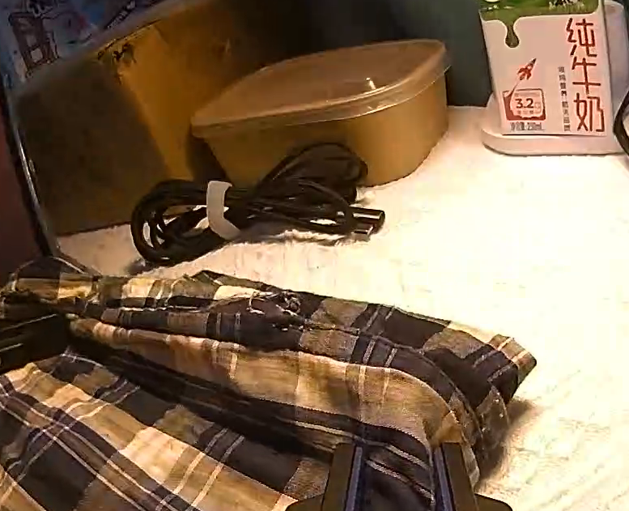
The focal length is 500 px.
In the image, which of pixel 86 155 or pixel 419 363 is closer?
pixel 419 363

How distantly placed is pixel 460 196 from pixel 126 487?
0.646ft

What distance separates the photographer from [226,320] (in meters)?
0.141

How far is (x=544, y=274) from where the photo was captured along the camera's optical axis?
0.576 feet

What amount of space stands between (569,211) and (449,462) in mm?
150

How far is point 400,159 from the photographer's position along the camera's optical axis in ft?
0.894

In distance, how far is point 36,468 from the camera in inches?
4.70

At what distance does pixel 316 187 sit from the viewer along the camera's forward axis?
0.259m

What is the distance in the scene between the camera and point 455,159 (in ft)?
0.900

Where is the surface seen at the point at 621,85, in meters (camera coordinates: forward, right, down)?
(0.223, 0.159, -0.100)

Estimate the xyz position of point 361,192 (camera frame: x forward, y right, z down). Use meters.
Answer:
(0.278, 0.026, -0.035)

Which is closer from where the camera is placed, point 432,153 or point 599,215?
point 599,215

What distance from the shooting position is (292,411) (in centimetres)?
12.0

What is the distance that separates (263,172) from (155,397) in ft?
0.588

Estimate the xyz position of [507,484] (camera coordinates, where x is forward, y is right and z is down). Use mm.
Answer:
(119, 52, 62)

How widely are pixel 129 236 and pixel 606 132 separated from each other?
315 millimetres

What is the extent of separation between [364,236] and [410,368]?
5.16 inches

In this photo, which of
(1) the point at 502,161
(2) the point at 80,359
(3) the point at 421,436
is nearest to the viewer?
(3) the point at 421,436

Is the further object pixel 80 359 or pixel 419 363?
pixel 80 359

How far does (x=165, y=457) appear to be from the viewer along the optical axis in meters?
0.122

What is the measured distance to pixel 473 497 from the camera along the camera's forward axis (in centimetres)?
8.3

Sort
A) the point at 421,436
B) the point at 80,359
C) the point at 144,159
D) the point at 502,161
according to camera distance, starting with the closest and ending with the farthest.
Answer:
the point at 421,436 < the point at 80,359 < the point at 502,161 < the point at 144,159

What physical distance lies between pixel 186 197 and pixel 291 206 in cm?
6.6
